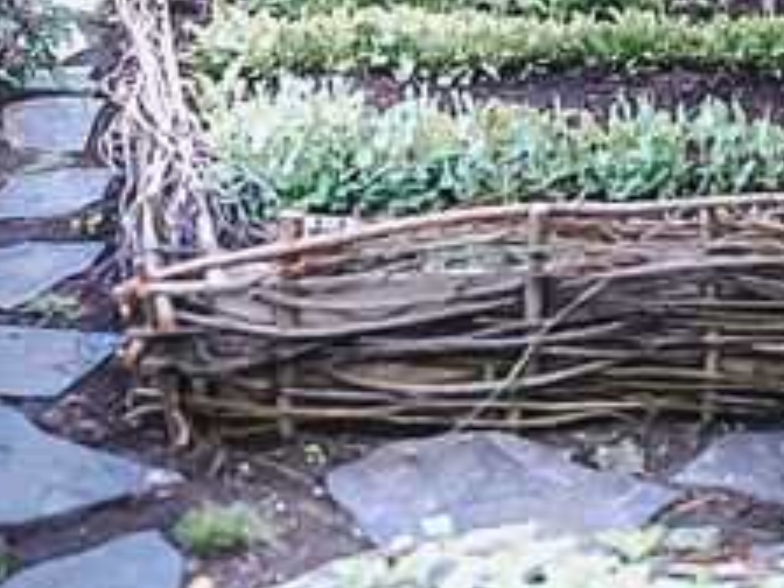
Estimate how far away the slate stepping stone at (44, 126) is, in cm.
389.6
